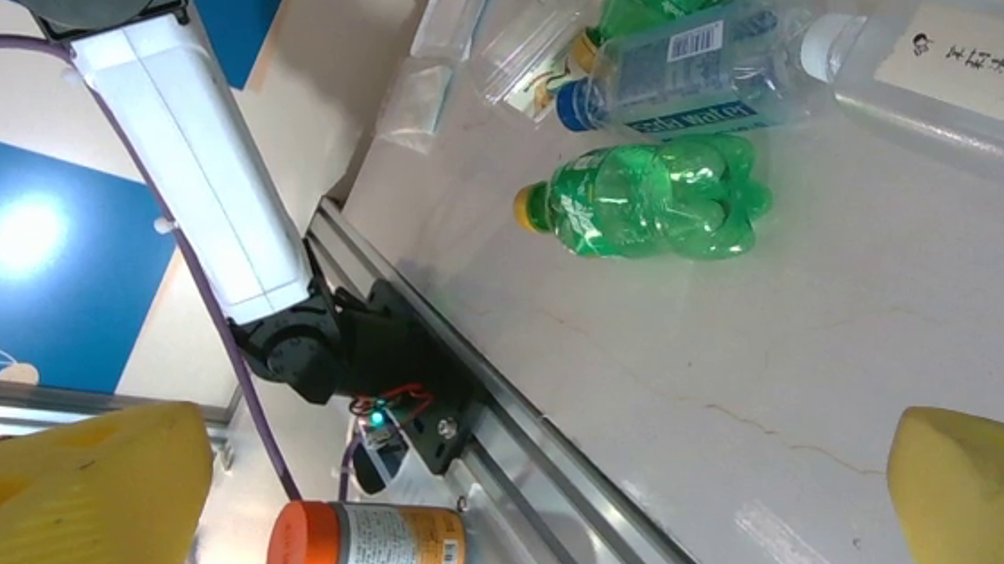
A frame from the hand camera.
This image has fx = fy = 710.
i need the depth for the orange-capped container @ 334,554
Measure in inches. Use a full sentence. From the lens, the orange-capped container @ 334,554 is about 14.9 inches away.
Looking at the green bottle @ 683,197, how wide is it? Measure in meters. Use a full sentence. For the green bottle @ 683,197, the width is 0.057 meters.
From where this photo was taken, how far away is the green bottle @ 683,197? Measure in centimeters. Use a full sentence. The camera sees the green bottle @ 683,197 at a depth of 33.1 centimeters.
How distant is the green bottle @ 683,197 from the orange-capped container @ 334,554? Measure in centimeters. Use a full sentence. The orange-capped container @ 334,554 and the green bottle @ 683,197 sit about 26.8 centimeters from each other.
